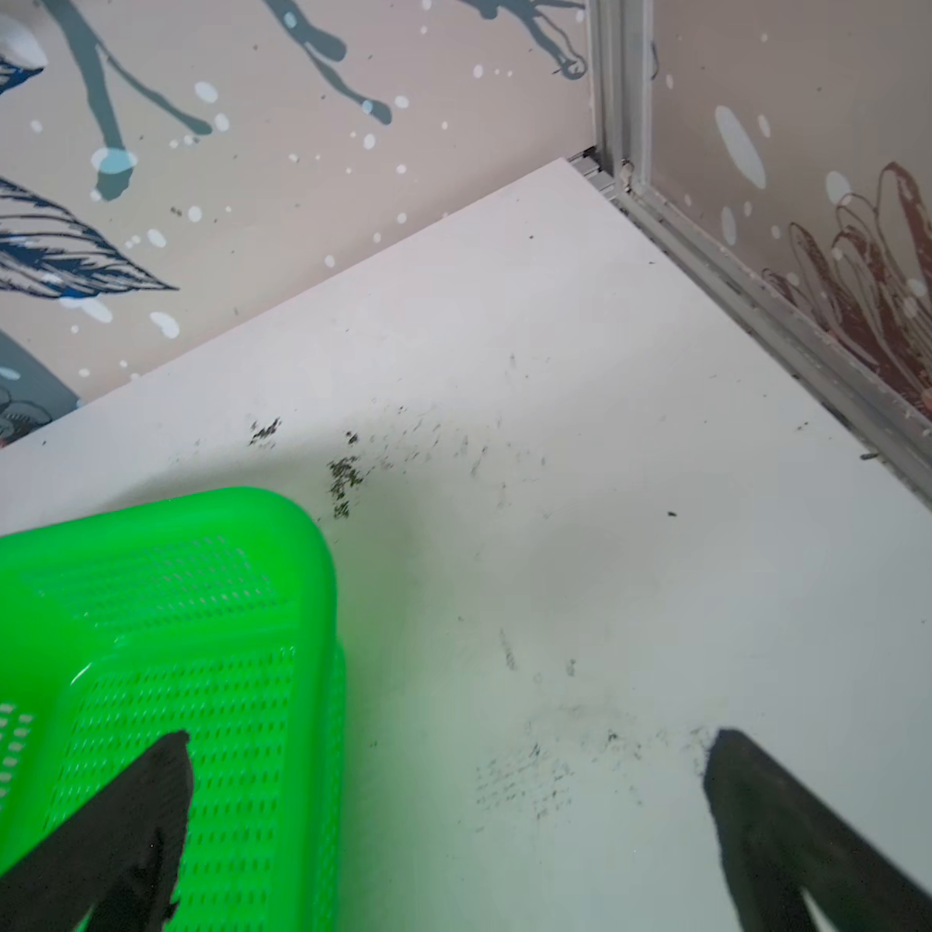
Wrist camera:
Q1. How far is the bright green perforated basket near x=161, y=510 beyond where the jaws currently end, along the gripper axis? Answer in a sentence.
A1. Counting only the direction the gripper points, the bright green perforated basket near x=161, y=510 is ahead of the jaw tips by 6.6 in.

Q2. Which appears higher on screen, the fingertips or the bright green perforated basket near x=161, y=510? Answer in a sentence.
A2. The bright green perforated basket near x=161, y=510 is higher in the picture.

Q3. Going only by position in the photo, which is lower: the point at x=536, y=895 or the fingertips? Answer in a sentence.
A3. In the photo, the point at x=536, y=895 appears lower than the fingertips.

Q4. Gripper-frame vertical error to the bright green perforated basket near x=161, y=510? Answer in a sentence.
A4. The gripper's vertical error to the bright green perforated basket near x=161, y=510, expressed in its own frame, is 2.1 in down.

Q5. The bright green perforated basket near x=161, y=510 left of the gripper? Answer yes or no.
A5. Yes.

